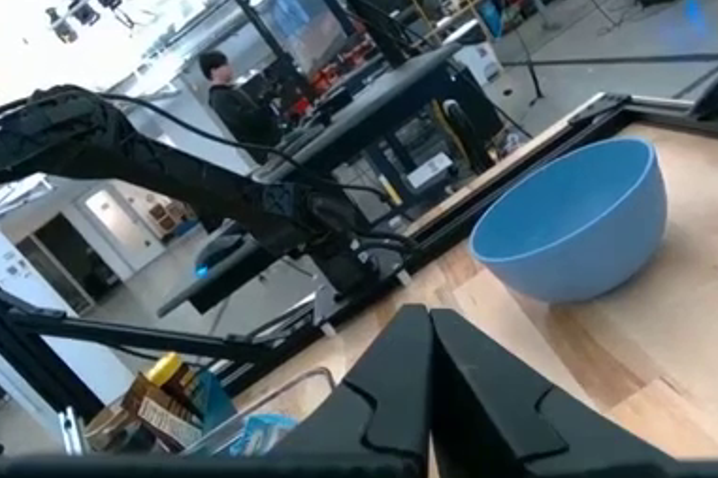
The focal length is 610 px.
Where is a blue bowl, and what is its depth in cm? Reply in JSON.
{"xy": [588, 251], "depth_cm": 39.4}
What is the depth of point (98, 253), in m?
4.322
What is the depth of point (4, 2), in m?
3.654
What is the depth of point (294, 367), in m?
0.692
